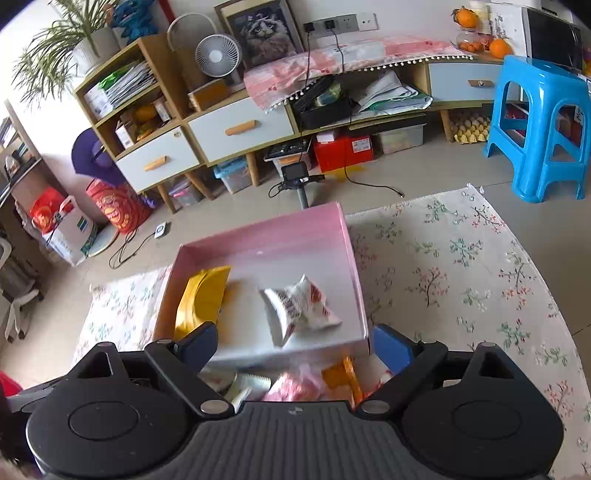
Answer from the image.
How far off is the white packet at 301,308 from whoever took this picture, in centimeters? 27.1 cm
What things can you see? I can see a pink box with packets in and below it, a patterned cloth, a stool, a fan, a potted plant, a framed picture, storage bins, drawers and a black gripper.
What's the z-distance of the spot at pixel 113,59 from the camera, in centimeters? 63.4 cm
Tell me the distance between the white packet at 301,308 and the spot at pixel 113,59. [centimeters] 111.6 cm
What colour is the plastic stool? The plastic stool is blue.
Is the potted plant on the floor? No, the potted plant is up on top of the wooden shelf.
